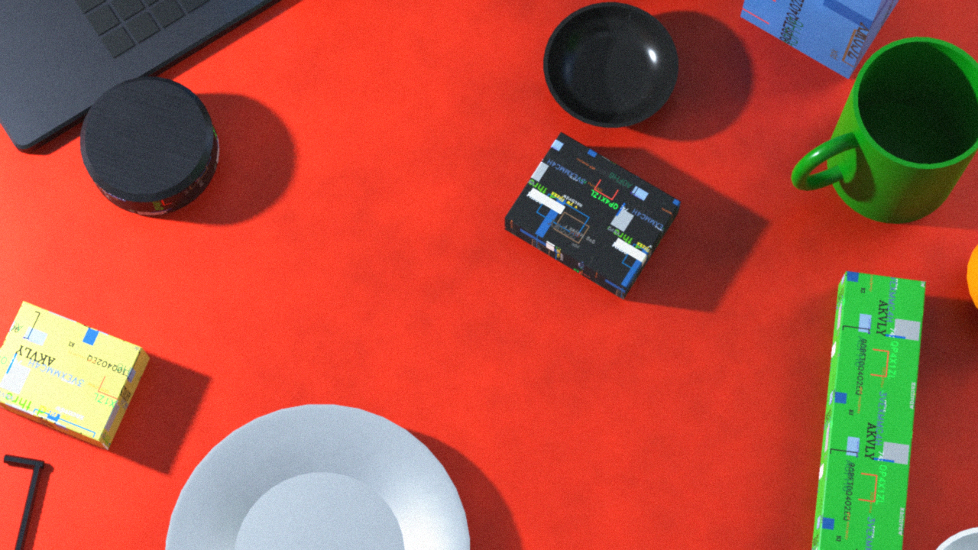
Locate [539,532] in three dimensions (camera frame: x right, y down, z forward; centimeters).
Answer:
(3.1, 15.8, 126.1)

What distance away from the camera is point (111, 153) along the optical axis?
51.05 inches

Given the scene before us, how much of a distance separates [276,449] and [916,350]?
0.398 meters

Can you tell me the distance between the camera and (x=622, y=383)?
4.222 feet

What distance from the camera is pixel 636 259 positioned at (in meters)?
1.282

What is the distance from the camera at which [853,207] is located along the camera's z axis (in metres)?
1.314

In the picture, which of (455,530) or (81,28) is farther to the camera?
(81,28)

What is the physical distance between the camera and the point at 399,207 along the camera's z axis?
1.321m

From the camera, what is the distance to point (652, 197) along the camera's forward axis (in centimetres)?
129.3

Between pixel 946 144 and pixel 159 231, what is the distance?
1.673 feet

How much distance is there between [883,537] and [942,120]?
278 millimetres

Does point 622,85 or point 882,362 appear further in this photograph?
point 622,85

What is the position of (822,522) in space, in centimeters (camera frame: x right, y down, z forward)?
(20.0, 14.8, 122.8)

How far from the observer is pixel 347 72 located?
1.348 m

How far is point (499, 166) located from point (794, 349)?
222 millimetres

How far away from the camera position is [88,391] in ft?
4.134

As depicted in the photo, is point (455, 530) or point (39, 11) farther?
point (39, 11)
